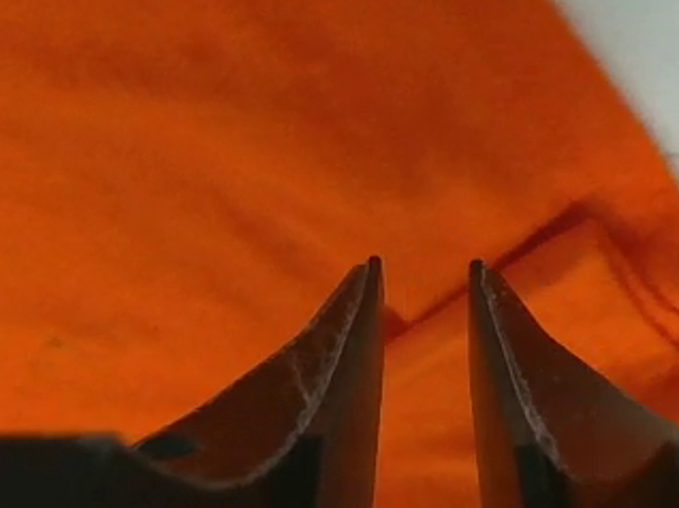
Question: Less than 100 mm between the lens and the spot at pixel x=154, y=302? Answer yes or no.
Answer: no

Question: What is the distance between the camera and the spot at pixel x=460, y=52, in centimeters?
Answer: about 15.1 cm

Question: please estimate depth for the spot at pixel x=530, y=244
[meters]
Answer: about 0.173 m

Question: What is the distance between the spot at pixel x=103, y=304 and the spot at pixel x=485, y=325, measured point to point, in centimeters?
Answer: about 11.5 cm

